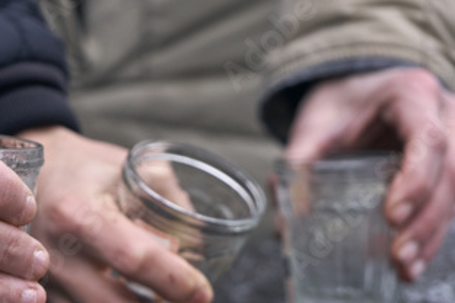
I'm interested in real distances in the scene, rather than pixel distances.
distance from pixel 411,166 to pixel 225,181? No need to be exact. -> about 5 inches
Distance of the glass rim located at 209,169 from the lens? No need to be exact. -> about 23 inches
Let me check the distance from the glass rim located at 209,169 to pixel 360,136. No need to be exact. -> about 7 inches
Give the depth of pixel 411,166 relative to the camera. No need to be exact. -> about 25 inches
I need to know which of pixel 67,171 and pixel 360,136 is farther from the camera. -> pixel 360,136
